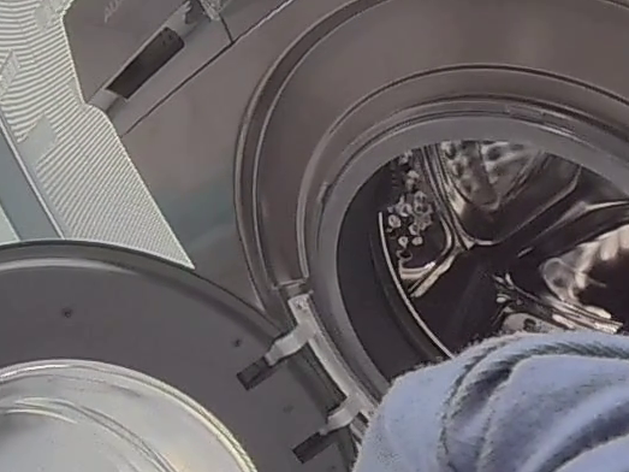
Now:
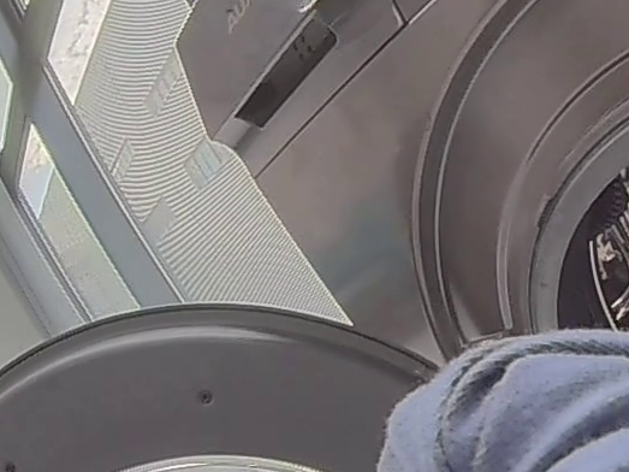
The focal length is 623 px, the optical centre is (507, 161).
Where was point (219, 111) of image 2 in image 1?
[92, 82]
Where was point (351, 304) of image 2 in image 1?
[197, 255]
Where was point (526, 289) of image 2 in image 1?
[315, 256]
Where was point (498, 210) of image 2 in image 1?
[296, 188]
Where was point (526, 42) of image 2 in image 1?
[315, 71]
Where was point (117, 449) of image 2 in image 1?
out of view
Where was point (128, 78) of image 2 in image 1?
out of view
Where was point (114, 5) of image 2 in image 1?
out of view
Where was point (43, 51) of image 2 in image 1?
out of view
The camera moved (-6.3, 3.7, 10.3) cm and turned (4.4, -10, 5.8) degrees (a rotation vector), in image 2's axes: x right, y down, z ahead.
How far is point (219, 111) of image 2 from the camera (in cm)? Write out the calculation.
Same point in image 1: (92, 82)
Lens distortion: too large to triangulate
Depth by eye: about 39.7 cm
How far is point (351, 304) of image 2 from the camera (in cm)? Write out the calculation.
Same point in image 1: (197, 255)
Lens distortion: too large to triangulate
Depth by eye: about 43.7 cm
